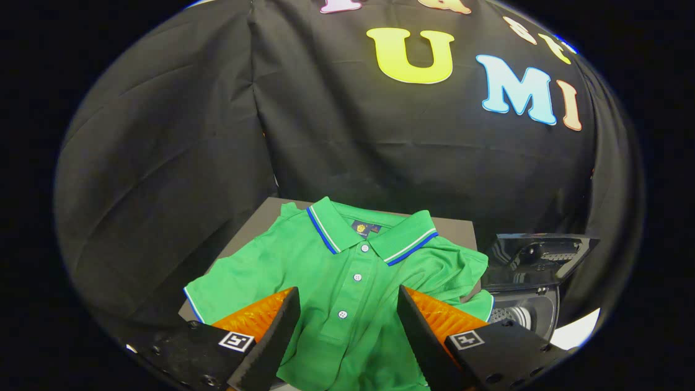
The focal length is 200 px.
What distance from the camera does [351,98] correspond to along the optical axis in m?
0.682

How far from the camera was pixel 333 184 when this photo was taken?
0.900 m

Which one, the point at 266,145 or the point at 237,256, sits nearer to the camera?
the point at 237,256

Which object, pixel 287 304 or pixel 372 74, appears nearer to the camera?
pixel 287 304

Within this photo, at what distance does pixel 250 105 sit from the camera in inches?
26.35

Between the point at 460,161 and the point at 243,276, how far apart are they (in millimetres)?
817

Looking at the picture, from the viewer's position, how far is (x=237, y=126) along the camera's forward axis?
657mm

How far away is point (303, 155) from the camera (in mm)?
821

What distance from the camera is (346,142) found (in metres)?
0.790

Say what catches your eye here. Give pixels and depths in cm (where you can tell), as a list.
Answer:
- washing machine (523,302)
- grey table (260,219): 34.9 cm
- green polo shirt (346,277): 21.2 cm

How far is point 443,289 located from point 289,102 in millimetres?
805

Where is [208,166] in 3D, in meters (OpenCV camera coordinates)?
(-0.505, -0.131, 0.609)

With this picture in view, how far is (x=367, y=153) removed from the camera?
802 millimetres

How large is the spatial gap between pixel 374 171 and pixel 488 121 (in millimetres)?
539

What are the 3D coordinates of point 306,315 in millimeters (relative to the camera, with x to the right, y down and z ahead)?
(-44, 143, 174)

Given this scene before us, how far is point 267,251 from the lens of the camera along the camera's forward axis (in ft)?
0.864

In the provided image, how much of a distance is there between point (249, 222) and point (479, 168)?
822 millimetres
